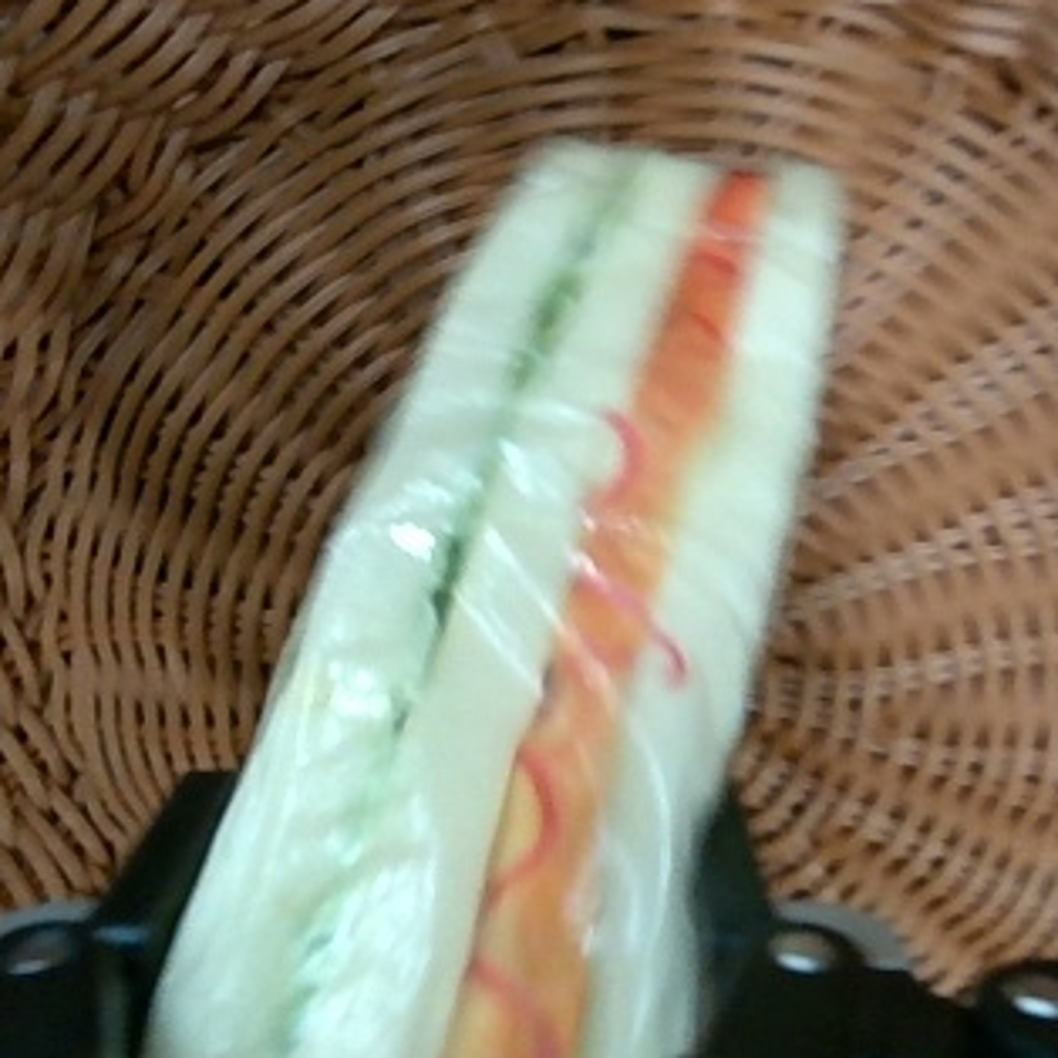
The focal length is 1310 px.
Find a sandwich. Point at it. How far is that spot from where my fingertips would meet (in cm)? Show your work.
Where the fingertips would meet: pixel (464, 830), depth ~ 16.3 cm
Sandwich: pixel (523, 732), depth ~ 14.2 cm
Ahead = object depth - fingertip depth = 14.2 - 16.3 = -2.1 cm
Right of the fingertips ~ 0.8 cm
Down from the fingertips ~ -1.7 cm
Distance = sqrt(ahead**2 + right**2 + down**2) = sqrt((-2.1)**2 + 0.8**2 + (-1.7)**2) = 2.8 cm
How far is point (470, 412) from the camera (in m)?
0.17
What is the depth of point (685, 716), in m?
0.15
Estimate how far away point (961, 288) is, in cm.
21.0
